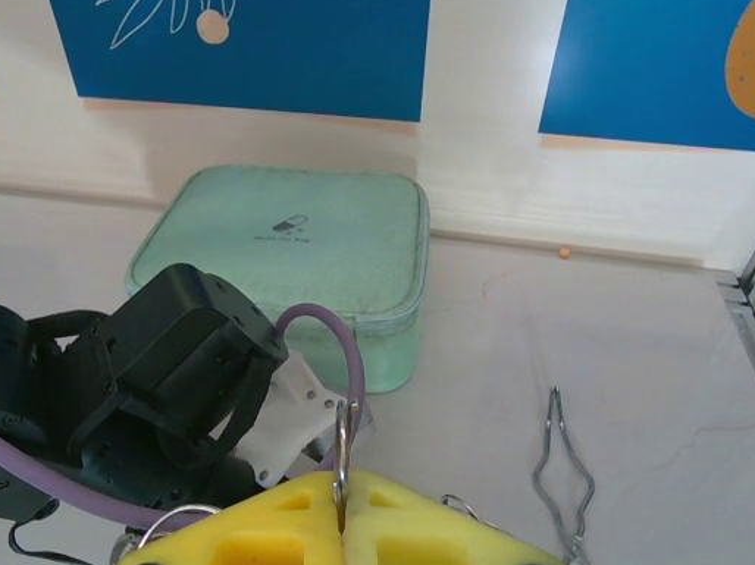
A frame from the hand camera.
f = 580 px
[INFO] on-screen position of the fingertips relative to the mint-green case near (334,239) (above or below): below
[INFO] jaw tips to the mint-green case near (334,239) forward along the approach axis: 16.5 inches
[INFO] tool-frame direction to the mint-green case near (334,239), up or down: down
